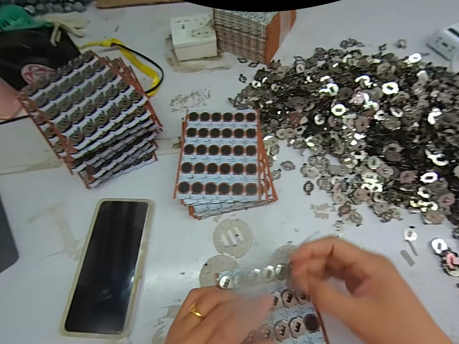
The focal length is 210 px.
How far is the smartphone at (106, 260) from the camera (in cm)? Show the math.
Edges: (122, 198), (94, 337)
True span parallel to the image plane ≈ 19.0 cm
Apparent span = √((122 - 94)² + (337 - 198)²) = 142 px
Distance = focal length × true span / apparent span = 210 × 19.0 / 142 = 28.1 cm
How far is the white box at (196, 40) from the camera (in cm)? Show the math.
Edges: (190, 15), (196, 59)
True span parallel to the image plane ≈ 9.6 cm
Apparent span = √((196 - 190)² + (59 - 15)²) = 44 px
Distance = focal length × true span / apparent span = 210 × 9.6 / 44 = 45.8 cm
